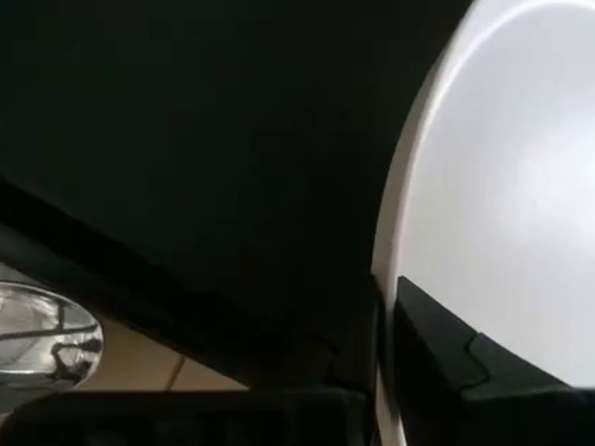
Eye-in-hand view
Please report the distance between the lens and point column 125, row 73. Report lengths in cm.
17.4 centimetres
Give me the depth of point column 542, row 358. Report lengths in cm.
14.1 centimetres
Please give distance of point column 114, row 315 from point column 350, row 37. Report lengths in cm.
16.4 centimetres
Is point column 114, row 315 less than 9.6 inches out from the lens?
Yep
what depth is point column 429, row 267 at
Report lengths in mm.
120 millimetres
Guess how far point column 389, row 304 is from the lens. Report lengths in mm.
90 millimetres
